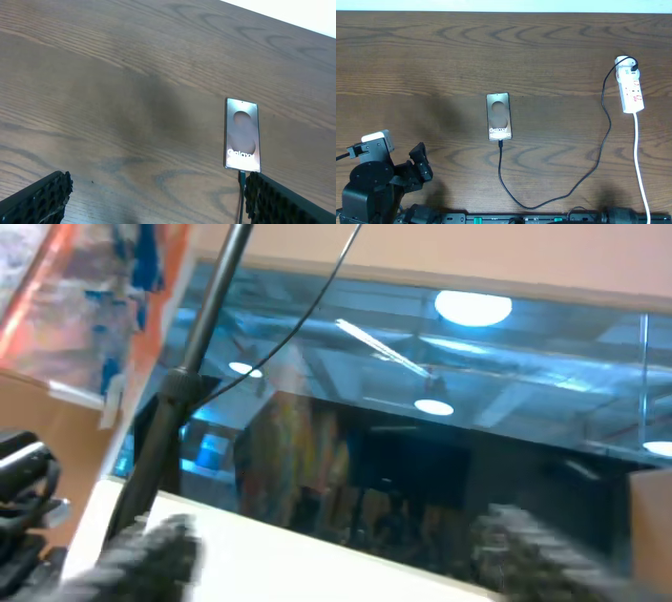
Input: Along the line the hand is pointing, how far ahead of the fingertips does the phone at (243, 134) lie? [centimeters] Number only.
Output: 30
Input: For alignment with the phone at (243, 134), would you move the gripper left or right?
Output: right
